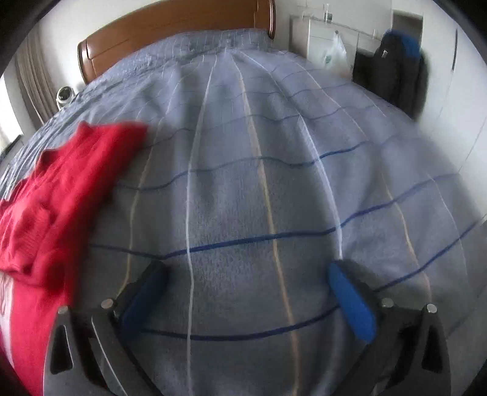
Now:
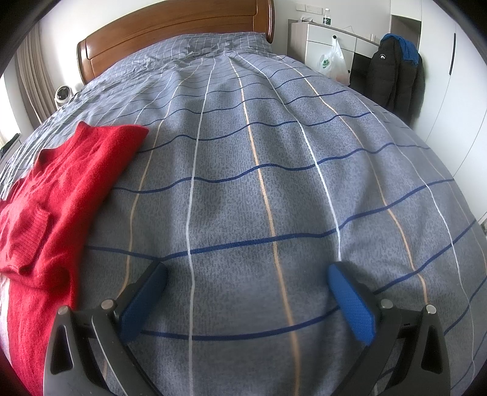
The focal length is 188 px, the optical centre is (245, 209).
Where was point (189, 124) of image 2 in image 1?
[189, 119]
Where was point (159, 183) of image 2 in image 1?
[159, 180]
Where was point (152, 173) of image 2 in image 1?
[152, 170]
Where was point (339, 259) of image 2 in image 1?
[340, 257]
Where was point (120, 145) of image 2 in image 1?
[119, 143]
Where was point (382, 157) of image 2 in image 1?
[386, 150]
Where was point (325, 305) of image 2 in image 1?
[326, 304]
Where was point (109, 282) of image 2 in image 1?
[109, 281]
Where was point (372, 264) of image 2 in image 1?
[376, 263]
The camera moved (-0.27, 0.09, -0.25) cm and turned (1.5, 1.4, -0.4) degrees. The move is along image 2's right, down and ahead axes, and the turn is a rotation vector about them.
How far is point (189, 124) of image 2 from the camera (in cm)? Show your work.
Same point in image 1: (189, 119)
Lens distortion: too large to triangulate
Depth by eye ~ 16.9 cm
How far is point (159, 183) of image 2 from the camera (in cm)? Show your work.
Same point in image 1: (159, 180)
Lens distortion: too large to triangulate
Depth by eye ~ 12.8 cm
